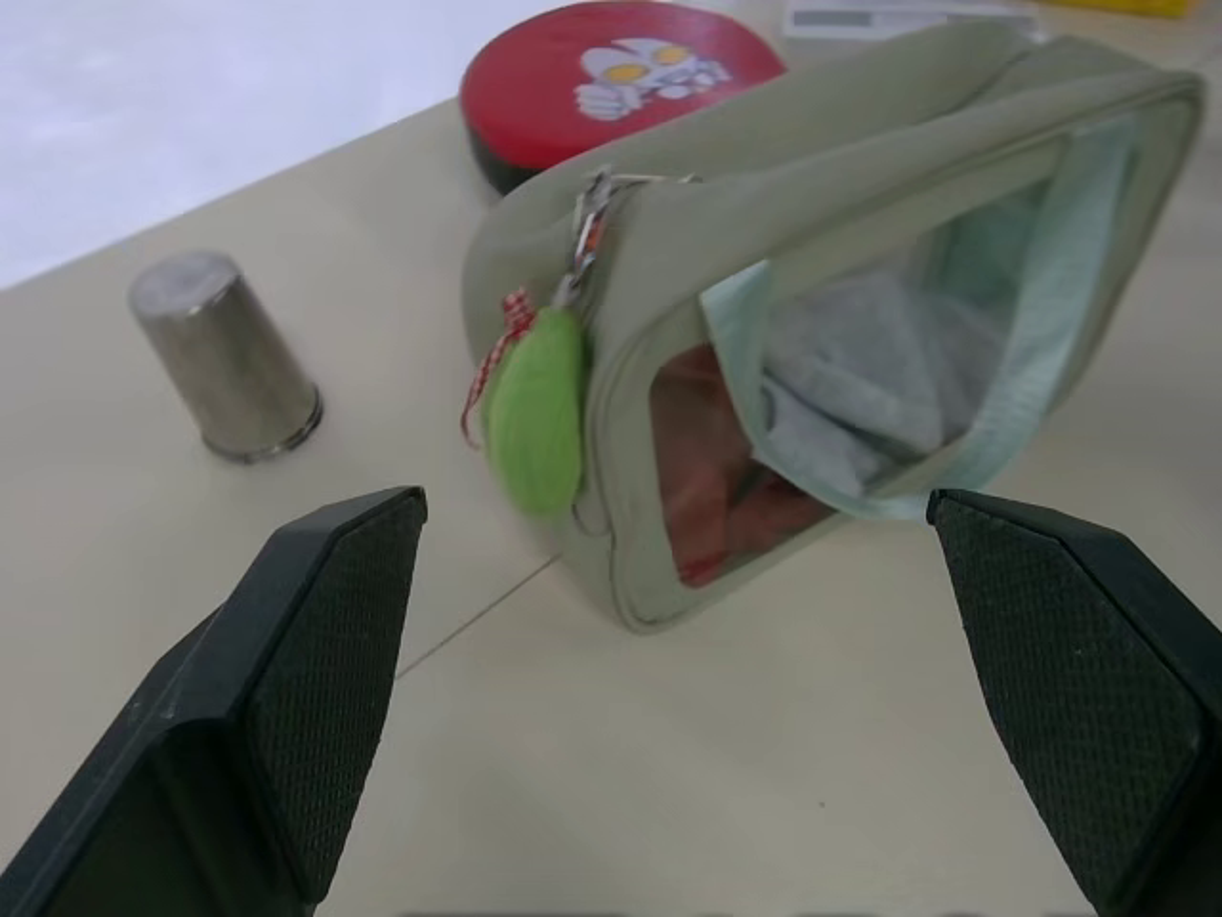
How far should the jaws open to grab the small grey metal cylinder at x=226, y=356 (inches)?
2.1 inches

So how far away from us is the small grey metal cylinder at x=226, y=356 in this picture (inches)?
13.5 inches

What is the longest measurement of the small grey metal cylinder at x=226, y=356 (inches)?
4.0 inches

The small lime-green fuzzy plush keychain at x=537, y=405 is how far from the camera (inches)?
7.7 inches

